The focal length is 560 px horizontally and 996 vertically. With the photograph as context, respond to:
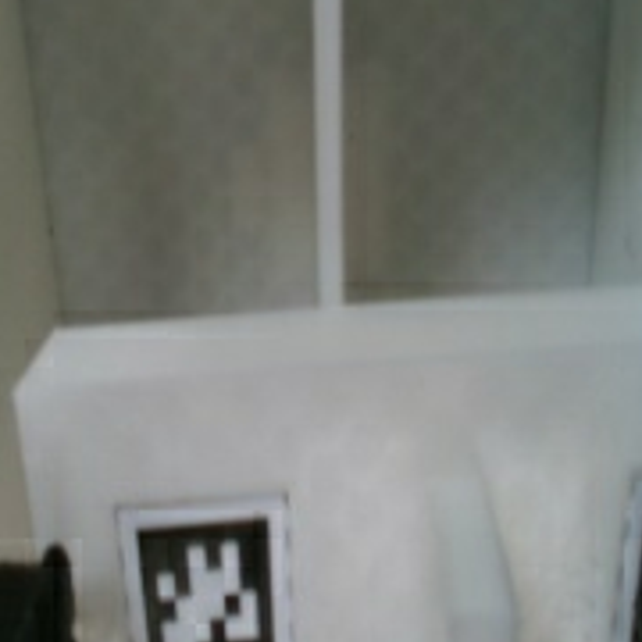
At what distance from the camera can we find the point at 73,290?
0.425 ft

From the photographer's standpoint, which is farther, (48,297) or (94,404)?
(48,297)

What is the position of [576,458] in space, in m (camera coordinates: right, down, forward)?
(0.037, 0.011, 0.082)

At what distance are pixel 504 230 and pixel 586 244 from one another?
0.019 m

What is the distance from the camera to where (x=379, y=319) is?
0.287ft

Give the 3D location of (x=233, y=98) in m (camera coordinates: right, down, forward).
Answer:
(-0.019, -0.027, 0.121)

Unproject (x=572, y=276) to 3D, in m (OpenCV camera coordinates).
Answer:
(0.058, -0.006, 0.131)

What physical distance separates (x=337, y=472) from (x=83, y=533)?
0.039 meters

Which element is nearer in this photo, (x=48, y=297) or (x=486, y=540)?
(x=486, y=540)

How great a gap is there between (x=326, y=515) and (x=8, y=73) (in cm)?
8.4

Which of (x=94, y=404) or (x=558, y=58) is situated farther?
(x=558, y=58)

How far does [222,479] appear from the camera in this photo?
0.275ft

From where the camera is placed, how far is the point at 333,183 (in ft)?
0.278

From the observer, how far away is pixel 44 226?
0.412 feet

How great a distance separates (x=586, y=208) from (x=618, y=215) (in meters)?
0.010

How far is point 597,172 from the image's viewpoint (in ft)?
0.413

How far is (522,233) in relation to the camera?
129mm

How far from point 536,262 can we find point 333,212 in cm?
6.5

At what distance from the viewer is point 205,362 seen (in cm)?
8.2

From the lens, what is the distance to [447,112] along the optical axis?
0.122 meters

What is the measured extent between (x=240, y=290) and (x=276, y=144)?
21 millimetres
